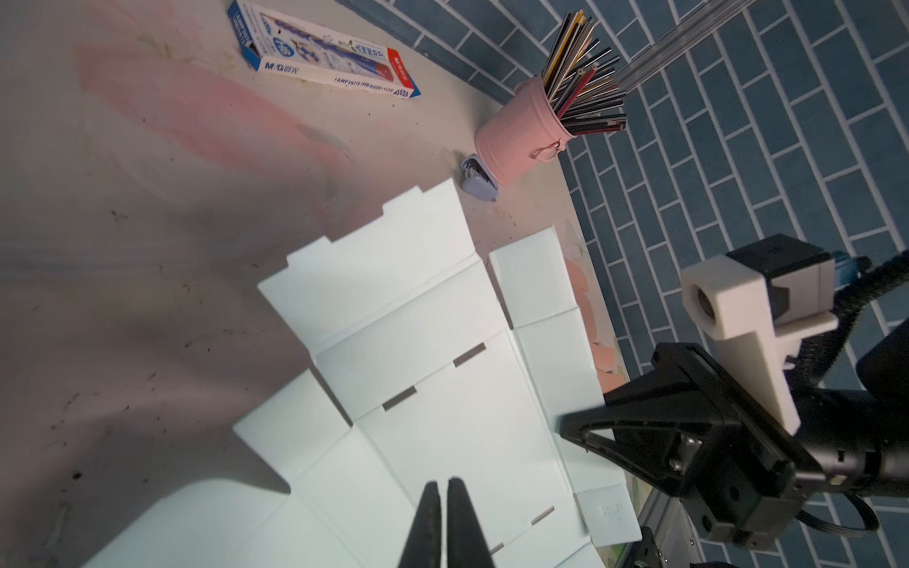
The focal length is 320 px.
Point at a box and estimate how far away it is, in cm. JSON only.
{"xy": [289, 46], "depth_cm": 28.4}
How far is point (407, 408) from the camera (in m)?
0.18
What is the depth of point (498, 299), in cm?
18.4
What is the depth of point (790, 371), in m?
0.18
